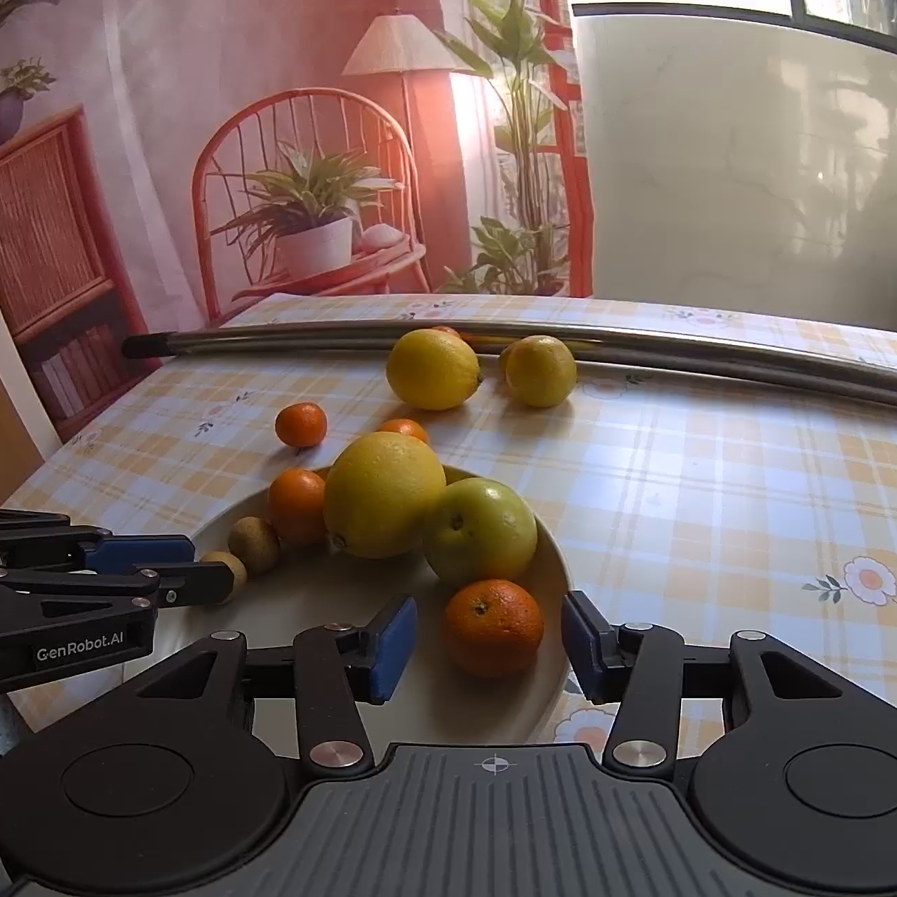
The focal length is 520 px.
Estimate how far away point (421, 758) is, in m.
0.057
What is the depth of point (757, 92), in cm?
87.9
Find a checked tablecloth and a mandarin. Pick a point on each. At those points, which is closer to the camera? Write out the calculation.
Checked tablecloth: at (755, 497), depth ≈ 24.8 cm
Mandarin: at (494, 626), depth ≈ 17.4 cm
Comparison: 17.4 < 24.8
Closer: mandarin
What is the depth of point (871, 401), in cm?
29.5
